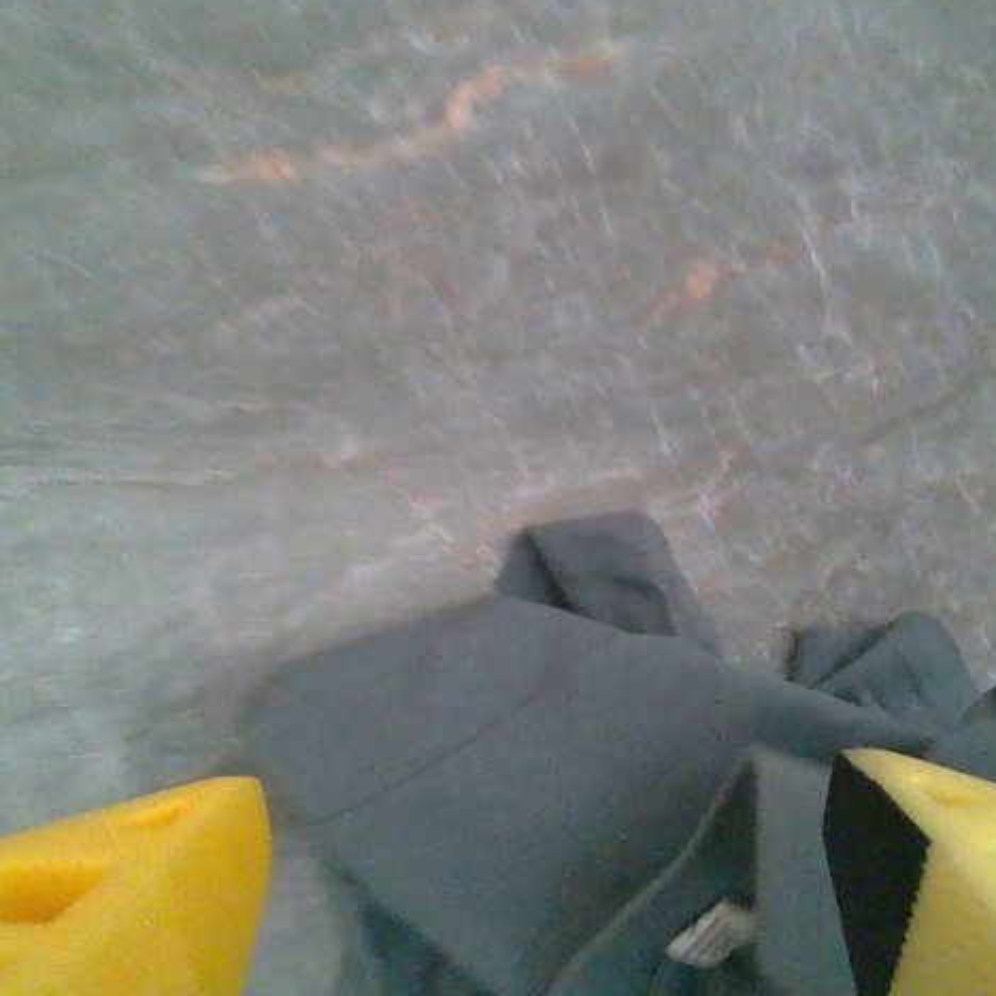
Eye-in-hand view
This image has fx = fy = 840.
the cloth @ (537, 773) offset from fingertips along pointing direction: 9 centimeters
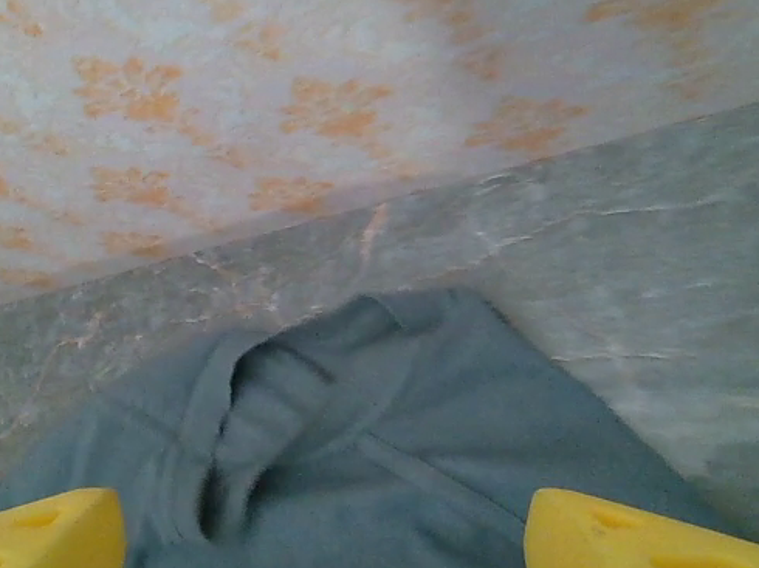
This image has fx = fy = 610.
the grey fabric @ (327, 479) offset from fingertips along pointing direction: 19 centimeters
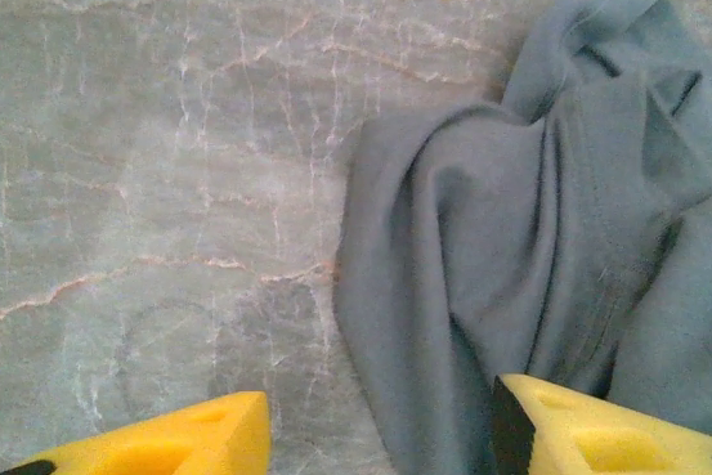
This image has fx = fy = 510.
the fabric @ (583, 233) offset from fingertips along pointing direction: 11 centimeters
